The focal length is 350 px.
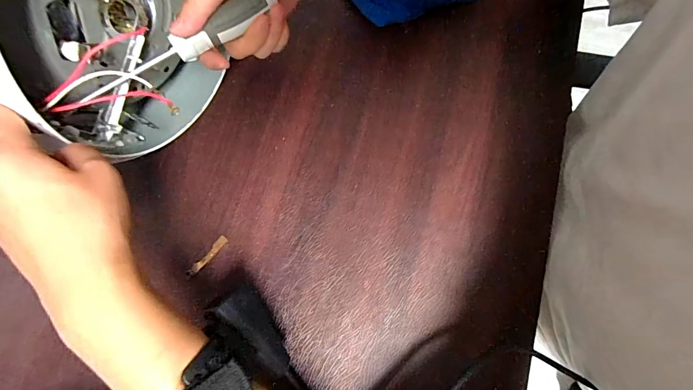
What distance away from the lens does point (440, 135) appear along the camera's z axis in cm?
32.5

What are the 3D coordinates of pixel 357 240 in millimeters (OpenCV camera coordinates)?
(9, 40, 307)

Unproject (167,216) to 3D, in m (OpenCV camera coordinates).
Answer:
(-0.167, 0.020, 0.326)

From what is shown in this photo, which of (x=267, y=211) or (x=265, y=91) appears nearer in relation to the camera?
(x=267, y=211)

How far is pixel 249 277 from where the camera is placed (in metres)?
0.30

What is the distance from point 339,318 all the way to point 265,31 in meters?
0.24

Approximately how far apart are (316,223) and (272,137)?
0.10 metres

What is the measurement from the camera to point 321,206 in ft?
1.04

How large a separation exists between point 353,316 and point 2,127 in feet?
0.86

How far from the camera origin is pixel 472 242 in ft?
0.99

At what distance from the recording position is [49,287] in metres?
0.18

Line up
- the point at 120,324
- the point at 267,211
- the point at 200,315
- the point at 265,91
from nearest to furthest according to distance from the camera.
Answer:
the point at 120,324
the point at 200,315
the point at 267,211
the point at 265,91

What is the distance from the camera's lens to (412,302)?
292 mm

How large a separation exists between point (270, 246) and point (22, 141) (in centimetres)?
17.9

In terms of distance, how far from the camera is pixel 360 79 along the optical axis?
0.35 m

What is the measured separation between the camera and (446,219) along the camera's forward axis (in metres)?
0.31

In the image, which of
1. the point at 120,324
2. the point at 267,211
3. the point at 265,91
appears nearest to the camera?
the point at 120,324

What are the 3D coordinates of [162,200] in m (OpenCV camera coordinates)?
(-0.173, 0.006, 0.329)

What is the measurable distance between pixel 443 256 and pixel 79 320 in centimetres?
25.2

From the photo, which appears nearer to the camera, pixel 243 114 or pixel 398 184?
pixel 398 184

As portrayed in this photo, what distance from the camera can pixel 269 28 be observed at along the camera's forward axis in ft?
0.90

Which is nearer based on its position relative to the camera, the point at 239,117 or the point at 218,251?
the point at 218,251

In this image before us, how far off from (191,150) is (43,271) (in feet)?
0.59
